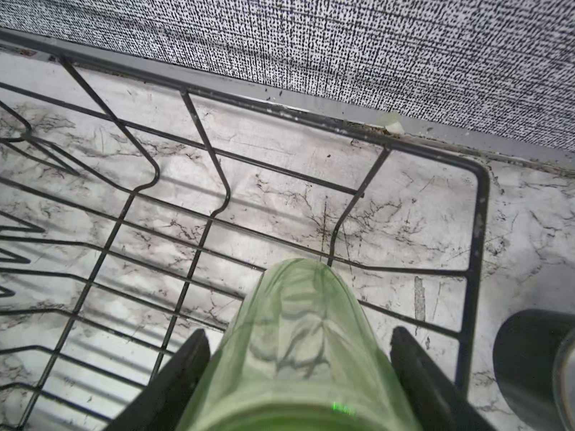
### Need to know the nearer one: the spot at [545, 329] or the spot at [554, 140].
The spot at [545, 329]

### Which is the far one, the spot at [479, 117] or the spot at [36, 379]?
The spot at [479, 117]

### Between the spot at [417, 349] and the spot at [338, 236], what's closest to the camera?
The spot at [417, 349]

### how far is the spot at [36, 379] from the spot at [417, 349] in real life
29.7 cm

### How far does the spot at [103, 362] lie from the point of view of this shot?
21.4 cm

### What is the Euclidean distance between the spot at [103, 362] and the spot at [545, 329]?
35.2 cm

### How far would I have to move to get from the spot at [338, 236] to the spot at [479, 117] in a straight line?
19.7 cm

